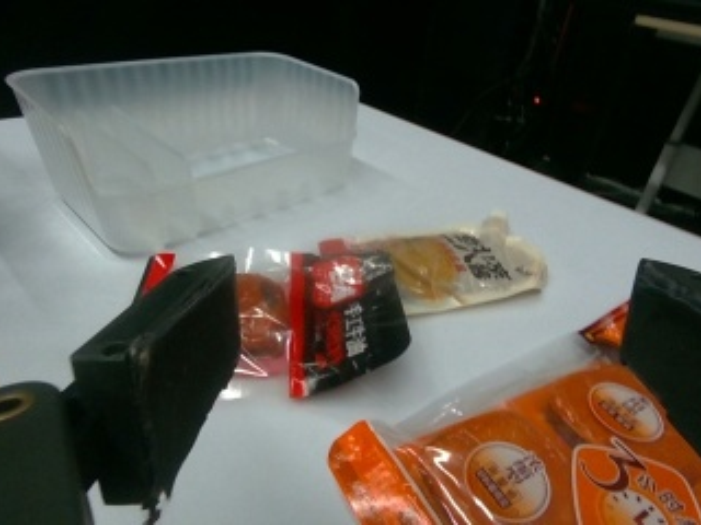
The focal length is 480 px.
far object the orange packet at [531, 460] vs the surface at [31, 230]: surface at [31, 230]
nearer the camera, the surface at [309, 136] or the surface at [134, 79]: surface at [134, 79]
closer one (the surface at [136, 353], the surface at [233, 392]): surface at [136, 353]
est. distance the orange packet at [531, 460] to the surface at [141, 386] (cm): 18
the surface at [478, 184] observed depth (cm): 49
the surface at [141, 386] distance from viewpoint (cm): 6
the surface at [31, 230] to the surface at [233, 392] dist (cm): 22
